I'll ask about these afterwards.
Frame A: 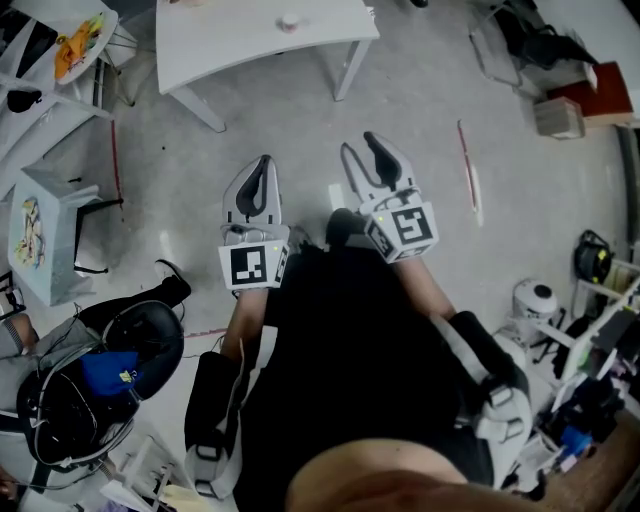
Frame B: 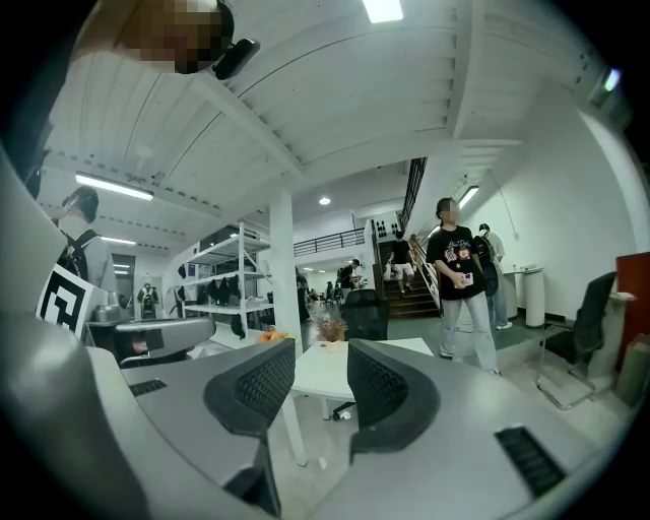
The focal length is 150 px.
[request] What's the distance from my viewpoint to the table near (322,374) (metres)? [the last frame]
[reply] 0.69
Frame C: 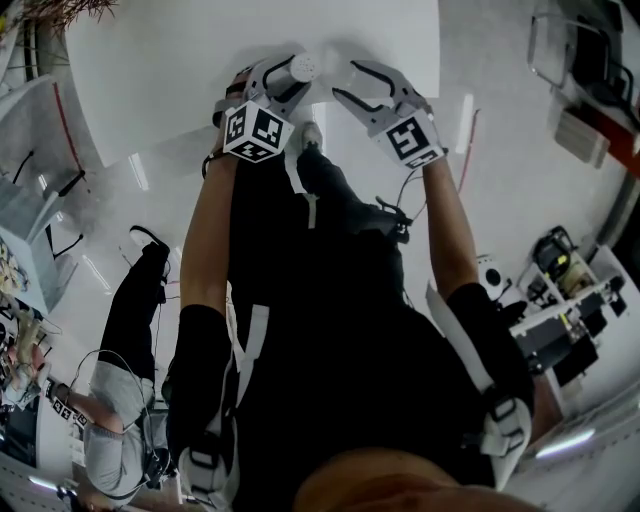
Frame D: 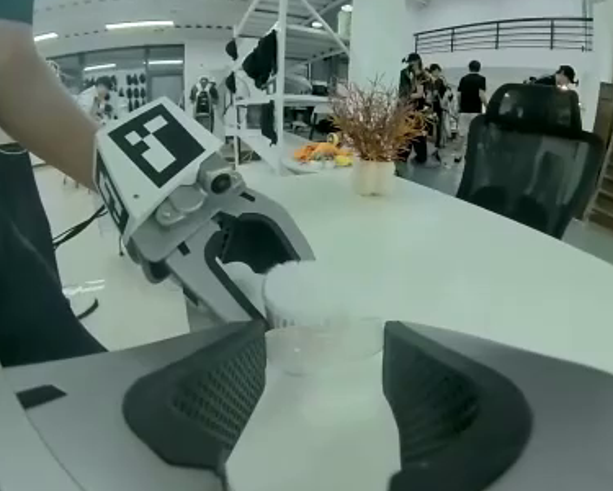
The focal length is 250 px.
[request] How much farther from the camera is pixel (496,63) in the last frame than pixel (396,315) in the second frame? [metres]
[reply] 0.79
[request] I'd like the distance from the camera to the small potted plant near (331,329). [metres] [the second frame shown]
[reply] 0.92
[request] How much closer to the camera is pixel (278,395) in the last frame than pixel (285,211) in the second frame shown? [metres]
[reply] 1.83
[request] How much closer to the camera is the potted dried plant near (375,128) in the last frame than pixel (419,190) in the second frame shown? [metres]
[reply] 2.50
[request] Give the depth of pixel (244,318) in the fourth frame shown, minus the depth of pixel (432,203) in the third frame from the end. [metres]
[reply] -2.90
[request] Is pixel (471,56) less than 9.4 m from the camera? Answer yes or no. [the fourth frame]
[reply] yes
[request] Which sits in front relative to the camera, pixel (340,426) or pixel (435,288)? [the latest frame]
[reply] pixel (340,426)
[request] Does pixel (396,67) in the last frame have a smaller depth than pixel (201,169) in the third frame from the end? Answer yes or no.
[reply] yes
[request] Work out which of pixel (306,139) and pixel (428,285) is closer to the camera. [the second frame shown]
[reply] pixel (306,139)
